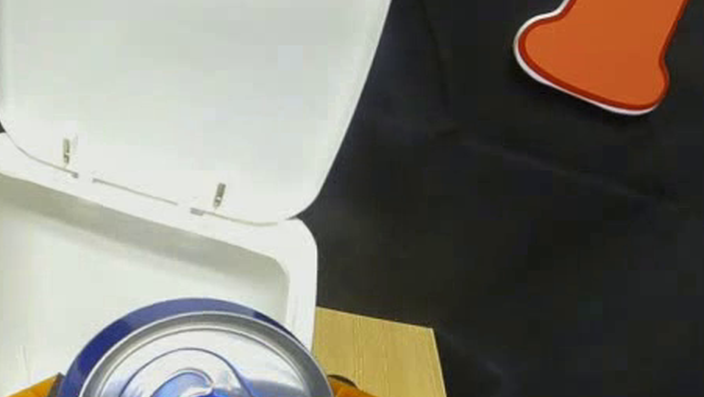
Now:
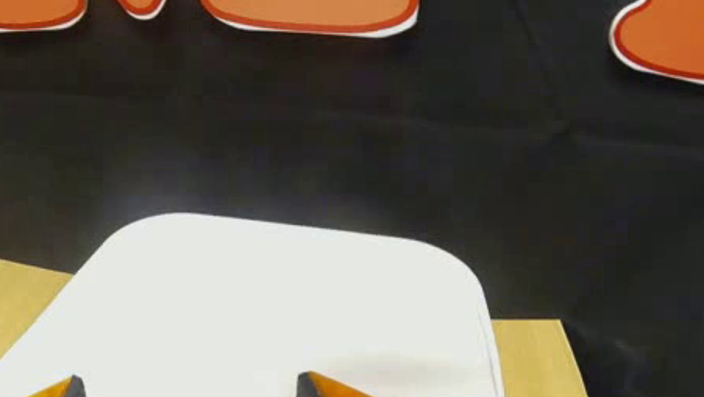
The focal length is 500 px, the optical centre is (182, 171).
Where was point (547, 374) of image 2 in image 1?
[409, 384]
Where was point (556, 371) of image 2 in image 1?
[419, 382]
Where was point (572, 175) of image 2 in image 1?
[452, 177]
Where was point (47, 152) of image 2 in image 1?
out of view
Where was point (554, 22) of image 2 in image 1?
[457, 19]
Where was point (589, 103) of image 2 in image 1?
[481, 107]
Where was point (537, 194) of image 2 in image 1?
[413, 189]
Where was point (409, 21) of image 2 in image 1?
out of view
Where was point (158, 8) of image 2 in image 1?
out of view
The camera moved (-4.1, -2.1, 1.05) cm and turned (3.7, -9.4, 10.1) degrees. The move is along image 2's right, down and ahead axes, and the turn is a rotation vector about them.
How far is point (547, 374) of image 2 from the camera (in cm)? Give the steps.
In image 1: (409, 384)
Lens distortion: too large to triangulate
Estimated depth ≈ 41.6 cm
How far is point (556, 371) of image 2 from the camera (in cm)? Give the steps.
In image 1: (419, 382)
Lens distortion: too large to triangulate
Estimated depth ≈ 41.5 cm
